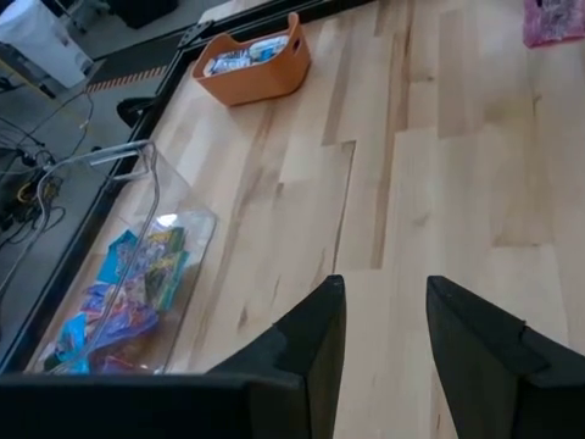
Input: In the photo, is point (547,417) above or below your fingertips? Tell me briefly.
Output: Point (547,417) appears below the fingertips in the photo.
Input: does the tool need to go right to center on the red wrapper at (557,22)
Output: yes
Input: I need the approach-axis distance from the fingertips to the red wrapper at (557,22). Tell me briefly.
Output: The axial distance from the jaws to the red wrapper at (557,22) is 14.0 inches.
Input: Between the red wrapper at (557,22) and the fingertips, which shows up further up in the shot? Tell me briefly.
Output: The red wrapper at (557,22) is further up in the shot.
